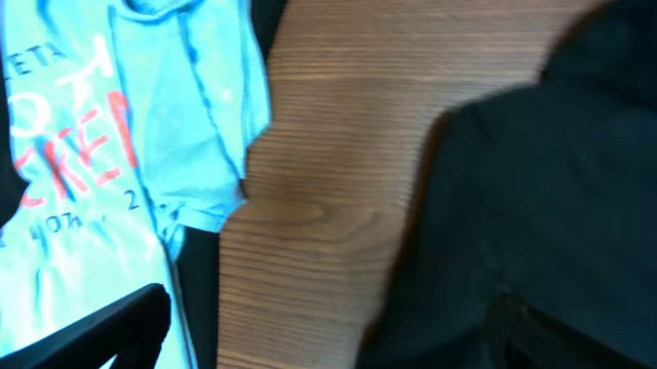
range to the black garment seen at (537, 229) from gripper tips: 6.8 inches
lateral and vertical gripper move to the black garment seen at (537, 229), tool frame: right: 5.2 inches, then down: 1.7 inches
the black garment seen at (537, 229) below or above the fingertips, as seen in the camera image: above
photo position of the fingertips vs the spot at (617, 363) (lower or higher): higher
